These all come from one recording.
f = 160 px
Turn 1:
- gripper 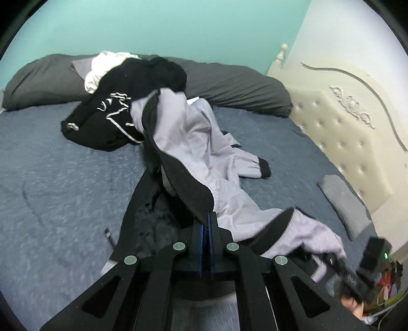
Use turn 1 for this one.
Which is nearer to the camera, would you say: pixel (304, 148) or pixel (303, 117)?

pixel (304, 148)

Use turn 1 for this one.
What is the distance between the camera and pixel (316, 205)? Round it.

18 inches

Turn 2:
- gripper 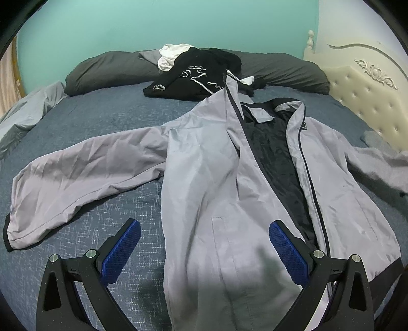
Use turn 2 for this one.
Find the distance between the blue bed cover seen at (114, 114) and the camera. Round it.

17 inches

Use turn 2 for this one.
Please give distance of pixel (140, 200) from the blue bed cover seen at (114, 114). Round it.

14 inches

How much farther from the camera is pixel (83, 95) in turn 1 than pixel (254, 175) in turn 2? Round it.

8 inches

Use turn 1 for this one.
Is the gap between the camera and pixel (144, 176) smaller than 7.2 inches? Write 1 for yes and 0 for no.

0

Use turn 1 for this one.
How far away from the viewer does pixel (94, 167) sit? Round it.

12 inches

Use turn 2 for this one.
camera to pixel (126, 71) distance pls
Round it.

25 inches

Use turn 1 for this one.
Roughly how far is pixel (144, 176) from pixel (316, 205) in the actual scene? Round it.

22 inches

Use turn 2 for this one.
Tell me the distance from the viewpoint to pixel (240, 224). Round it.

8 inches

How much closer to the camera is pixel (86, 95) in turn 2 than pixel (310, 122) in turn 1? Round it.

8 inches

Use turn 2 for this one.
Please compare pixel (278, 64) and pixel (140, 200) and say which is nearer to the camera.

pixel (140, 200)

